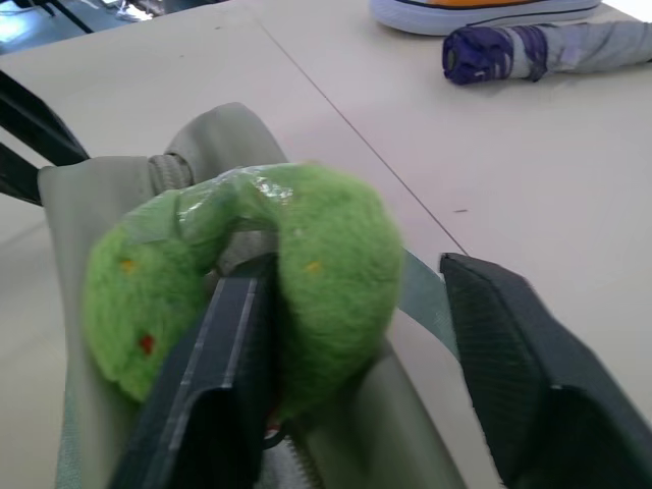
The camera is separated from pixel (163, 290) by 3.4 inches.
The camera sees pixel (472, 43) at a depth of 14.6 inches.
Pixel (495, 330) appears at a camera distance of 2.9 inches.
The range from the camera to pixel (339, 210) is 3.3 inches.
